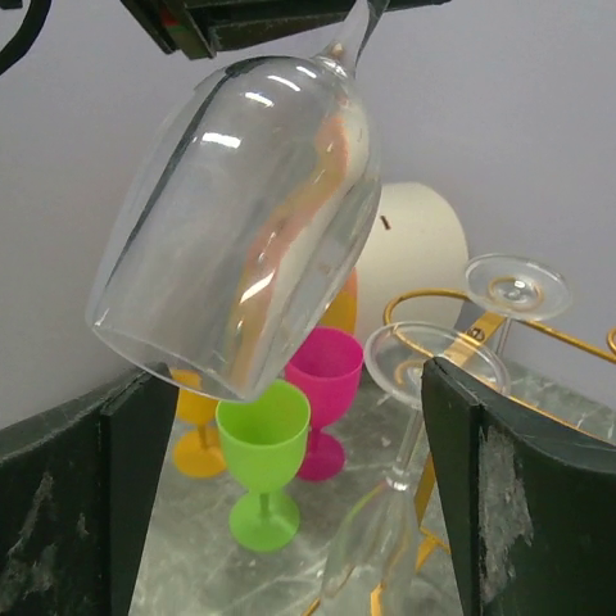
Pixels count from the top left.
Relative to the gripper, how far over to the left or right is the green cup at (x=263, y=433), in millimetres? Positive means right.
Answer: -53
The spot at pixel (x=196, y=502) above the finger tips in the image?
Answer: no
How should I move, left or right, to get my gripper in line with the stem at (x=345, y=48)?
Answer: right
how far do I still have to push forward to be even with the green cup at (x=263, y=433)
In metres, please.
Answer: 0.137
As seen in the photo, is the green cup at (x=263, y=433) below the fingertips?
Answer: yes
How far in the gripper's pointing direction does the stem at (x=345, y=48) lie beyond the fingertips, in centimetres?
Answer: 7.7
